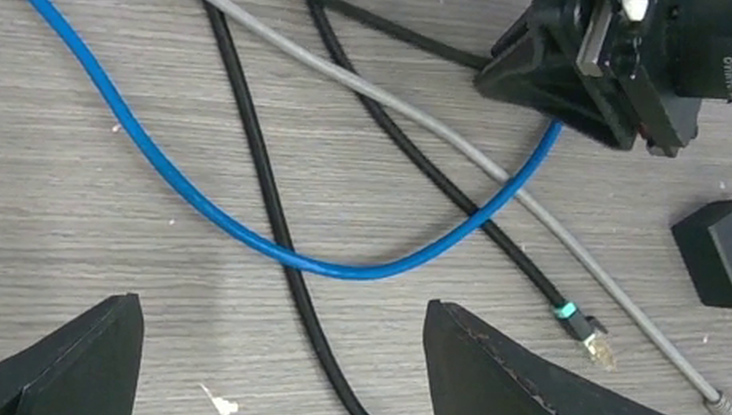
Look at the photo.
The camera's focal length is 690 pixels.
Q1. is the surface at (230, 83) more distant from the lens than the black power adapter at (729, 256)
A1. No

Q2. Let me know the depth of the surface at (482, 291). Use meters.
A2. 0.345 meters

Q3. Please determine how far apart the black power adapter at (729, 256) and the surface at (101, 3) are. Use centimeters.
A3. 33.0 centimeters

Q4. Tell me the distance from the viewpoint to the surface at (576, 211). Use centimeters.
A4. 37.0 centimeters

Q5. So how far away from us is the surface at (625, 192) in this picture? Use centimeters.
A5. 38.3 centimeters

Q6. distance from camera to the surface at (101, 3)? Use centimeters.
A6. 28.2 centimeters

